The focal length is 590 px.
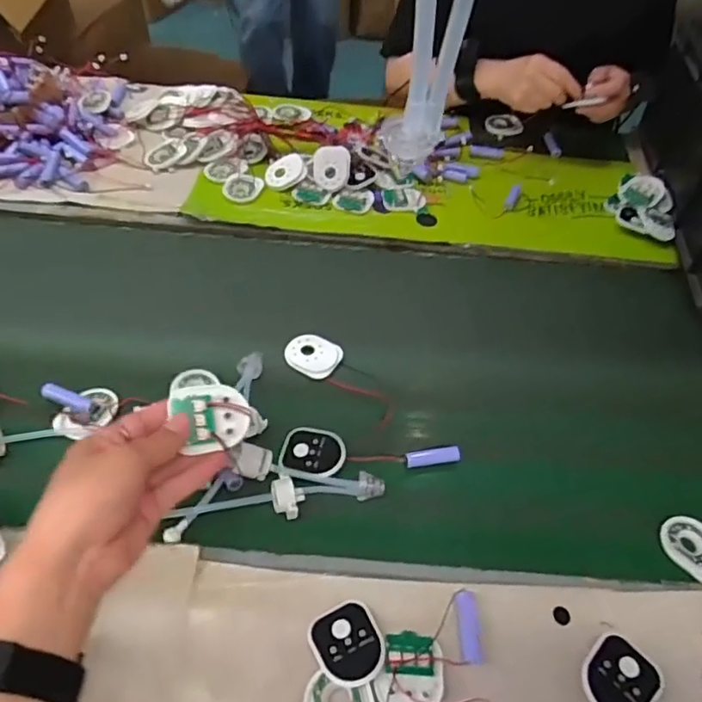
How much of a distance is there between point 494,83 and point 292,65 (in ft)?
4.747

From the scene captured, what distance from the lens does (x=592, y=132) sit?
939 millimetres

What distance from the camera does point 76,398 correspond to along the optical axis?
0.558m

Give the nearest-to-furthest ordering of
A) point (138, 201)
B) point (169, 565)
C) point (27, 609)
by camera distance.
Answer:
point (27, 609) → point (169, 565) → point (138, 201)

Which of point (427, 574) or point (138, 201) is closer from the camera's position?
point (427, 574)

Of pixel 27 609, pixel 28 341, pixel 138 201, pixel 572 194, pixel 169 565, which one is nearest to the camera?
pixel 27 609

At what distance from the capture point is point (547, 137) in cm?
96.0

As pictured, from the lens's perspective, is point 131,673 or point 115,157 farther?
point 115,157

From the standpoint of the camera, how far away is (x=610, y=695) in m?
0.415

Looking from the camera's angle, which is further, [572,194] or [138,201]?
[572,194]

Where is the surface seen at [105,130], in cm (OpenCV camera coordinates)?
(-36.0, -32.3, 85.9)

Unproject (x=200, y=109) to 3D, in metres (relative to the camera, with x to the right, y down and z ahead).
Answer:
(-0.233, -0.375, 0.911)

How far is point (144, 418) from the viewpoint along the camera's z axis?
0.424 meters

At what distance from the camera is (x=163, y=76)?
81.81 inches

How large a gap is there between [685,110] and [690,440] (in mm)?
487

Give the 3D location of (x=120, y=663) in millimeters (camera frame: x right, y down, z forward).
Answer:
(-162, 221, 414)

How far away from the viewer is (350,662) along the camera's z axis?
1.374 feet

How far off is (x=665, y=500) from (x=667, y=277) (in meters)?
0.381

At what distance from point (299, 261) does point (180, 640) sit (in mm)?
468

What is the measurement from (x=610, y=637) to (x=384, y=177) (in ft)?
2.040

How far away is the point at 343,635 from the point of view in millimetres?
433

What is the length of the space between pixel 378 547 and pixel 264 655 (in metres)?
0.133

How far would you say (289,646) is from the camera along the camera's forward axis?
1.451ft
